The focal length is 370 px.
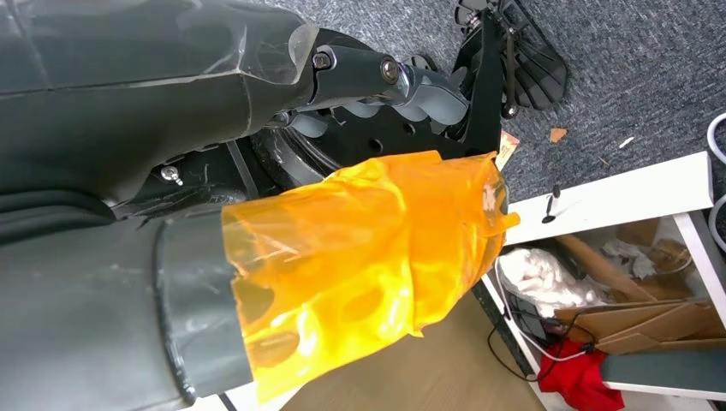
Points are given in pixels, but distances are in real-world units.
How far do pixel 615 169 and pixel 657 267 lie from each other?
0.180m

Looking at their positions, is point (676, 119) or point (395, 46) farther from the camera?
point (395, 46)

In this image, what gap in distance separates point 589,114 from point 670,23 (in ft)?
0.485

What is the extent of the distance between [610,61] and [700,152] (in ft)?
0.593

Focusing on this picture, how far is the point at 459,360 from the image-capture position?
2.633 ft

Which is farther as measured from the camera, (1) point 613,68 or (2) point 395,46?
(2) point 395,46

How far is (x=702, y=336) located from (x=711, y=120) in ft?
1.126

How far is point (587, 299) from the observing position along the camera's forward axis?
652 mm

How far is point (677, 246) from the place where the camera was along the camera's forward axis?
22.97 inches

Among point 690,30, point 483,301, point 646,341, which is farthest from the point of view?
point 483,301

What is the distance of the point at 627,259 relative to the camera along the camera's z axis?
0.636 meters

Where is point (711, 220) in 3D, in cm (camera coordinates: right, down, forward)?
(50.0, 1.7, 52.5)

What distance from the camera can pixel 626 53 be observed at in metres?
0.529

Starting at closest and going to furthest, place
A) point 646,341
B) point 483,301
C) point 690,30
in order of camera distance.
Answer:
1. point 690,30
2. point 646,341
3. point 483,301

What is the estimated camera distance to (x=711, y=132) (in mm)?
505

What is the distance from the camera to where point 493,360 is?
0.844 metres

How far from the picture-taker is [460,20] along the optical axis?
64.0 cm

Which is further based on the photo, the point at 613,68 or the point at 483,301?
the point at 483,301

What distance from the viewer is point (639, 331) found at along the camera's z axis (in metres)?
0.629

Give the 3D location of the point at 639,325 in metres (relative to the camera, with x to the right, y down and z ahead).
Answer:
(0.467, 0.197, 0.618)

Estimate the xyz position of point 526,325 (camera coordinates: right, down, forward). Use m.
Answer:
(0.320, 0.229, 0.723)

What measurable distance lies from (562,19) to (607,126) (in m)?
0.181

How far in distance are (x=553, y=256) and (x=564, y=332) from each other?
0.171 meters
